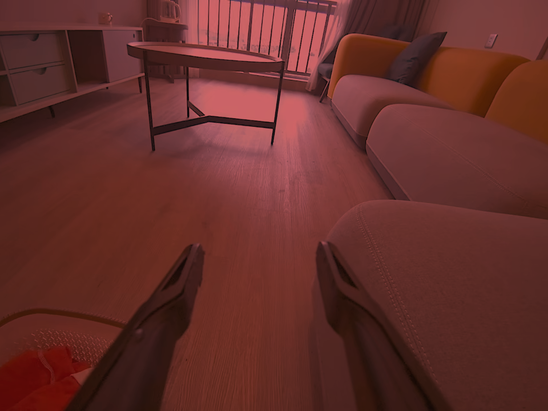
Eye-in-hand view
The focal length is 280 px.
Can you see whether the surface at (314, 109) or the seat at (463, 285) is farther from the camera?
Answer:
The surface at (314, 109) sits farther back.
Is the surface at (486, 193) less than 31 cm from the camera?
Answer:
No.
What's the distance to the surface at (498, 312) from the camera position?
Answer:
Depth: 30.6 cm.
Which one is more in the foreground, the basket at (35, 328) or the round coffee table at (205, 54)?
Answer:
The nearer one is the basket.
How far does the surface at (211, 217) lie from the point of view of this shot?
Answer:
It's roughly 100.2 cm from the lens.
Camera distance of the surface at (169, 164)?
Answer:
132.6 cm, roughly.
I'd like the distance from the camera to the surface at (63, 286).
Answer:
67.1 cm.
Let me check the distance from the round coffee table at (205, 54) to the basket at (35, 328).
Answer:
Estimated: 130.5 cm.
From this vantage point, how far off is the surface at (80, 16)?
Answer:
That's 201.8 cm.
